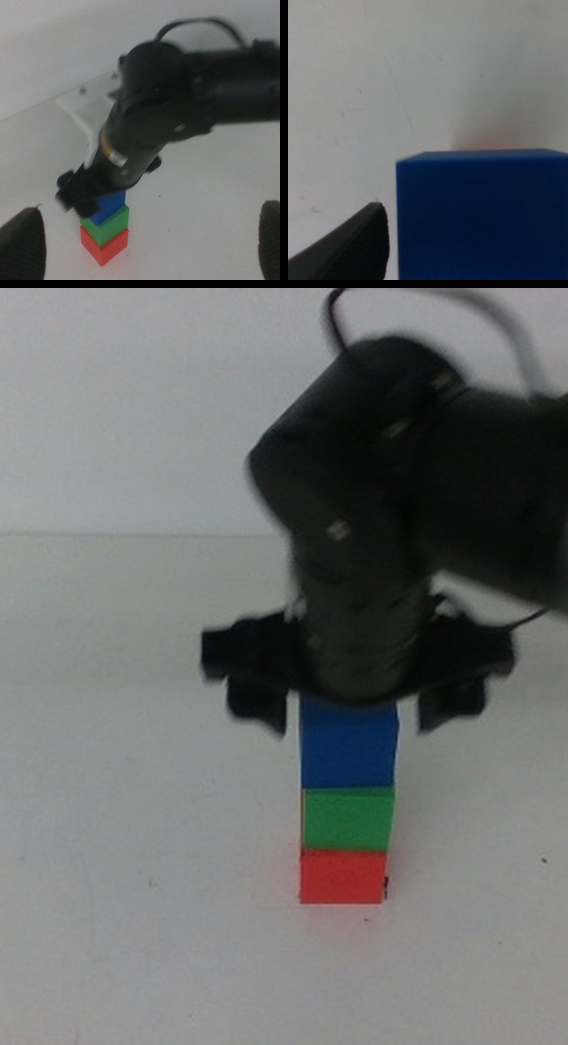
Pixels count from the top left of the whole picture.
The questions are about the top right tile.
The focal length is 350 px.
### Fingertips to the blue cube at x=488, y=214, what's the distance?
approximately 2.5 cm

